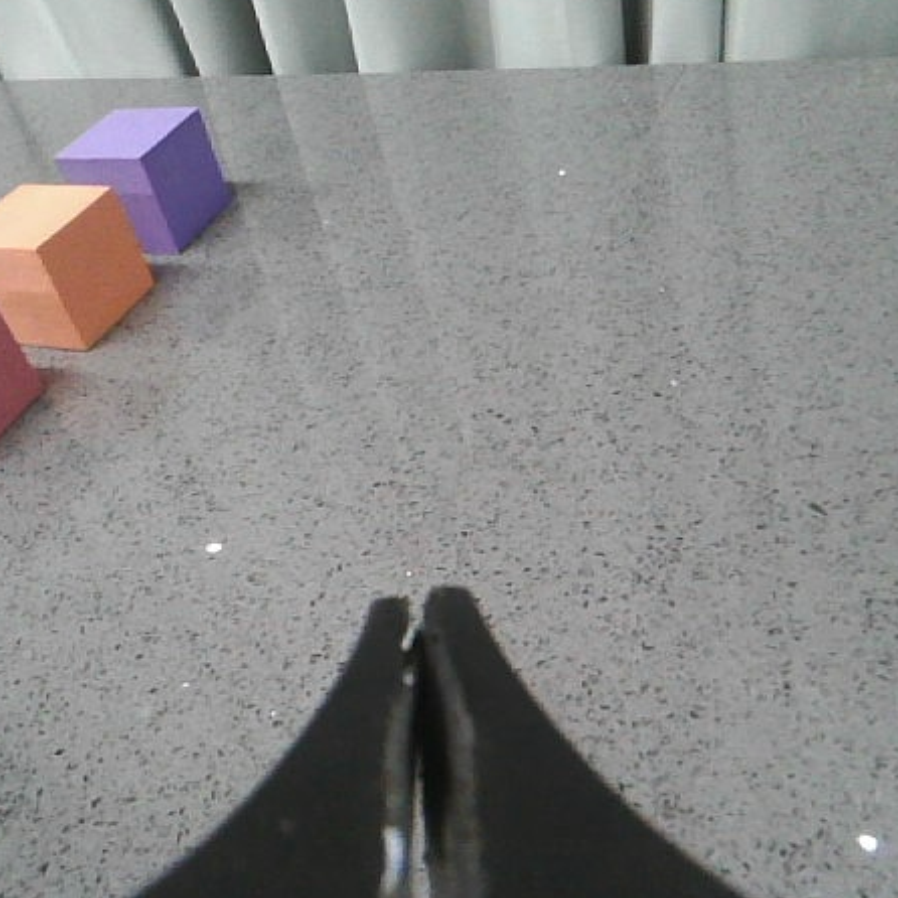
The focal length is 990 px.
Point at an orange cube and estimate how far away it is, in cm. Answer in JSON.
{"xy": [55, 254], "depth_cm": 47.1}
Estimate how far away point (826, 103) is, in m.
0.538
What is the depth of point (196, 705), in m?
0.318
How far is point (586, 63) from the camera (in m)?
0.644
